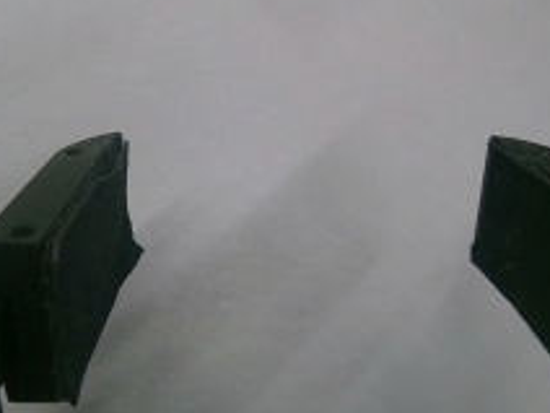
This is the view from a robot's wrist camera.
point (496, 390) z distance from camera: 12.8cm.
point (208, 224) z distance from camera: 12.7cm.
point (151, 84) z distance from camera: 13.8cm.
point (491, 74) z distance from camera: 16.7cm.
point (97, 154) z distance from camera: 8.6cm.
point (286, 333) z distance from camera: 12.2cm.
